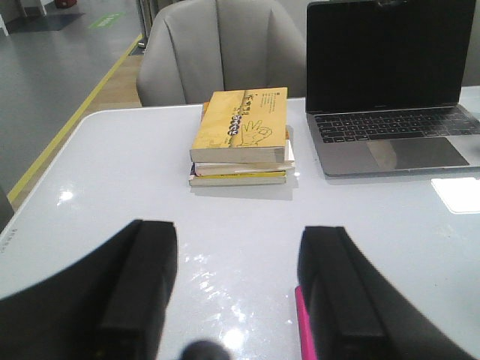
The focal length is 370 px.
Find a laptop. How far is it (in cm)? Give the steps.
Location: (385, 60)
Edges: (307, 89), (460, 83)
Size in pixels = sqrt((460 - 307)^2 + (89 - 83)^2) = 153 px
Physical size: about 29.6 cm
Depth = focal length * physical size / size in pixels = 370 * 29.6 / 153 = 71.6 cm
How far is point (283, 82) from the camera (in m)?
1.022
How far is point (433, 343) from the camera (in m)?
0.066
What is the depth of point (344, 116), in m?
0.719
